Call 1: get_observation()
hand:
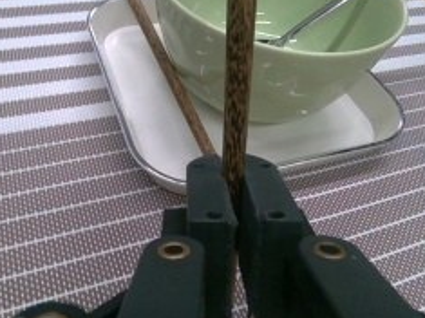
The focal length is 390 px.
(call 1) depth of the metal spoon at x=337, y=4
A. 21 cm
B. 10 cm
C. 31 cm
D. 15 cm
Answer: A
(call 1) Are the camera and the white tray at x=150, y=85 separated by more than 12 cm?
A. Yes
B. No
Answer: A
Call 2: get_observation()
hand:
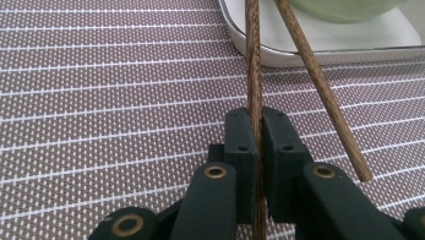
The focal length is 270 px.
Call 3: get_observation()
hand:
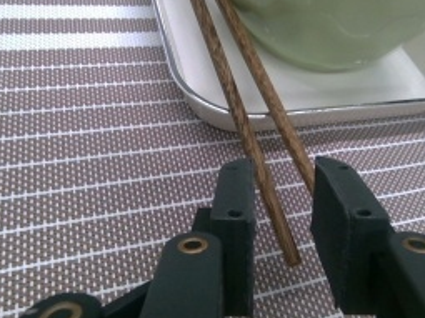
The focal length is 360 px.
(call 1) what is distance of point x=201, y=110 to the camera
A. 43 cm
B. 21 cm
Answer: B
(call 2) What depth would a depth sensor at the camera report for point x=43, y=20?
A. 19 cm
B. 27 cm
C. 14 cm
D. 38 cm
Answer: C
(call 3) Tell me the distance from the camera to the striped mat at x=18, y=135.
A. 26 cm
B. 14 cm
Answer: B
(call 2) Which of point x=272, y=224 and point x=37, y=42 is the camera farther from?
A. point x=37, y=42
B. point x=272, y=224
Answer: A
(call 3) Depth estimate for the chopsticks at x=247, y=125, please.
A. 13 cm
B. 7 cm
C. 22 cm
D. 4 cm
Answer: A
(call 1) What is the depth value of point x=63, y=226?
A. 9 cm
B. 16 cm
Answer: B
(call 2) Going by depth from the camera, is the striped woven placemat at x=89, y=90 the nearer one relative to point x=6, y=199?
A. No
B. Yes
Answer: A
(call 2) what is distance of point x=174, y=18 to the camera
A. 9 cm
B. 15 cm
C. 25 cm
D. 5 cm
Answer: B
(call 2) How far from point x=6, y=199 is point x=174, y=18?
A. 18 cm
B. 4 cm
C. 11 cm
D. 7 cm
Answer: C
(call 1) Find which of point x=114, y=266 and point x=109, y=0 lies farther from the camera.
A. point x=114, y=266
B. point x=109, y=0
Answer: B
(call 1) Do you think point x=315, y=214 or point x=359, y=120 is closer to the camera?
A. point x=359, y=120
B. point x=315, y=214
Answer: B
